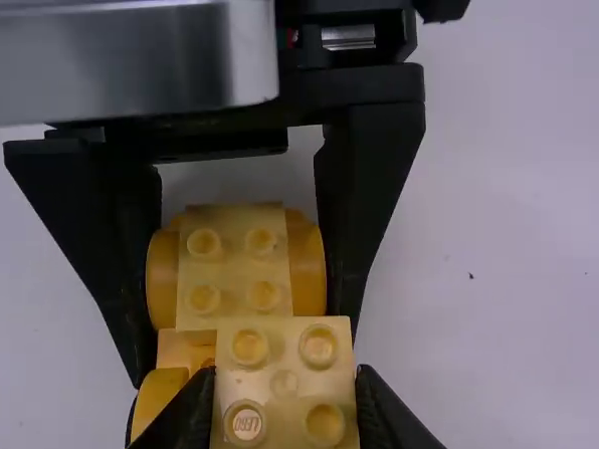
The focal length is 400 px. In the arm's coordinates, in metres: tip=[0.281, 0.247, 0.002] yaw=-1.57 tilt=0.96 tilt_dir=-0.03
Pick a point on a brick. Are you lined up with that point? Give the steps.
Brick: pixel (283, 387)
Going straight down, the gripper lands at: (287, 390)
Error right in the image ≈ -0.001 m
Error up in the image ≈ -0.001 m
Image right, in the arm's axes = (cos(yaw), sin(yaw)) = (cos(-1.57), sin(-1.57)) = (0.001, -1.000)
Image up, in the arm's axes = (-sin(yaw), cos(yaw)) = (1.000, 0.001)
Move = error right × image right + error up × image up = -0.001 × (0.001, -1.000) + (-0.001) × (1.000, 0.001) = (-0.001, 0.001) m
New position = tip + move = (0.281, 0.247) + (-0.001, 0.001) = (0.280, 0.248) m
Length of the move = √((-0.001)² + 0.001²) = 0.001 m
Lined up (within 0.02 m)? 0.001 < 0.02, so yes
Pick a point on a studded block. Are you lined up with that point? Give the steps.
Studded block: pixel (234, 264)
Going straight down, the gripper lands at: (287, 390)
Error right in the image ≈ -0.015 m
Error up in the image ≈ 0.034 m
Image right, in the arm's axes = (cos(yaw), sin(yaw)) = (cos(-1.57), sin(-1.57)) = (0.001, -1.000)
Image up, in the arm's axes = (-sin(yaw), cos(yaw)) = (1.000, 0.001)
Move = error right × image right + error up × image up = -0.015 × (0.001, -1.000) + 0.034 × (1.000, 0.001) = (0.034, 0.015) m
New position = tip + move = (0.281, 0.247) + (0.034, 0.015) = (0.315, 0.262) m
Length of the move = √(0.034² + 0.015²) = 0.037 m
Lined up (within 0.02 m)? 0.037 ≥ 0.02, so no
